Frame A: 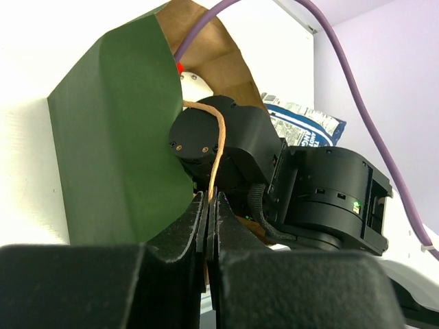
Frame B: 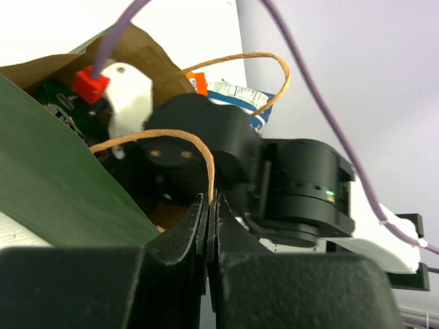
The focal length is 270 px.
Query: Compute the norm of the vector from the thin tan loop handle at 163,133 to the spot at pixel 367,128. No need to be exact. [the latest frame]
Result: 741 millimetres
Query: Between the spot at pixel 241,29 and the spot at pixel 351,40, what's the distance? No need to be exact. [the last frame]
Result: 374 millimetres
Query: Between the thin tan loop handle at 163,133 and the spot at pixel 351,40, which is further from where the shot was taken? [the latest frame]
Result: the spot at pixel 351,40
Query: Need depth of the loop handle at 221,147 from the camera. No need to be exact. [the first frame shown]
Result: 161 millimetres
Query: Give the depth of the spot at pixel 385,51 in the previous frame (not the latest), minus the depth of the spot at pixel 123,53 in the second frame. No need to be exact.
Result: 571 millimetres
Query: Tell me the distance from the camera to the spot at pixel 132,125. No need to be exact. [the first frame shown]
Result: 203 millimetres
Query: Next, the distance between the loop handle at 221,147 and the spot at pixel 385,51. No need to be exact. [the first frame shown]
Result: 877 millimetres
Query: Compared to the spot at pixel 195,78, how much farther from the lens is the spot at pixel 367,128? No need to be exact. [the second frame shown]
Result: 155 millimetres
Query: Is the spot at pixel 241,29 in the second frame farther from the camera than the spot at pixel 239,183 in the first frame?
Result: yep
